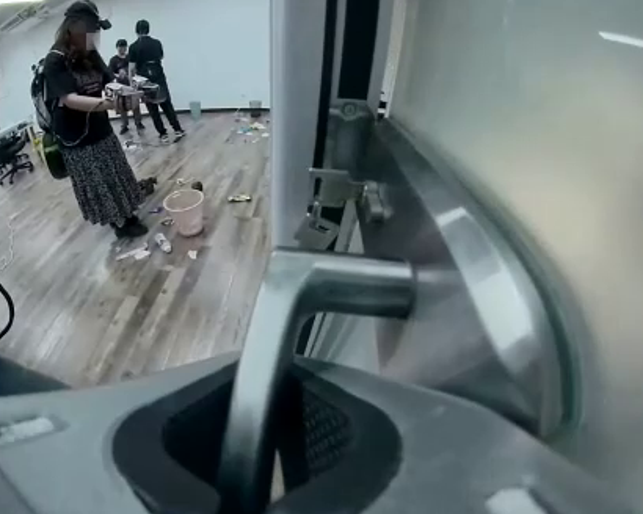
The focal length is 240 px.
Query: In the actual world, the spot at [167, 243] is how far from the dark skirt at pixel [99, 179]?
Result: approximately 0.621 meters
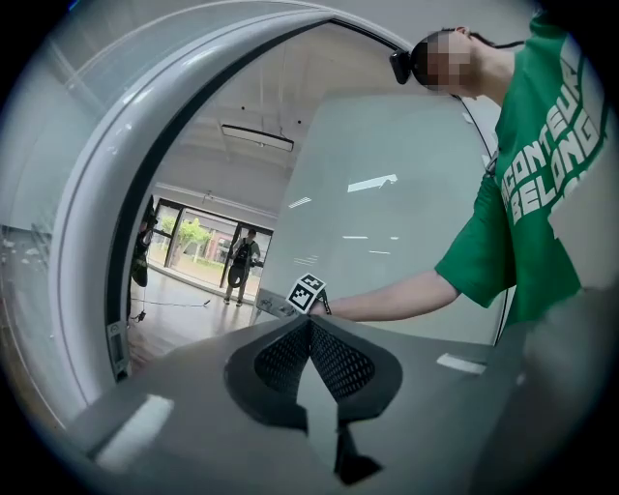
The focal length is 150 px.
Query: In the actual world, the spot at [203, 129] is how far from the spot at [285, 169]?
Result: approximately 1.977 meters
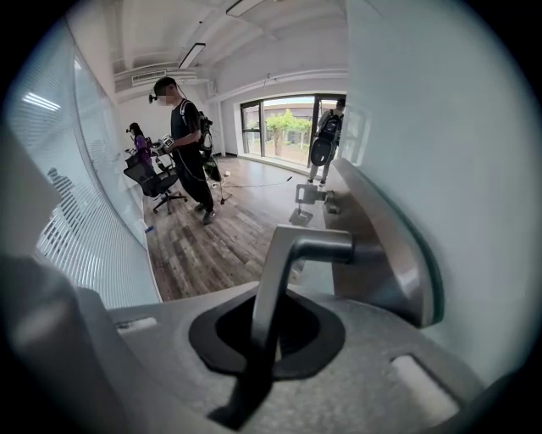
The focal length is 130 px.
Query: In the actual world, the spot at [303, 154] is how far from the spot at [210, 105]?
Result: approximately 3.313 meters
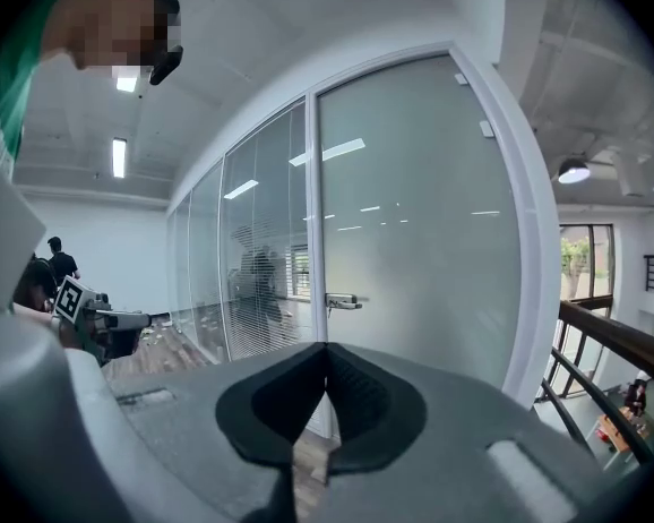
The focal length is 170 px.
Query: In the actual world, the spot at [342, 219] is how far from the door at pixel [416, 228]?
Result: approximately 0.335 meters
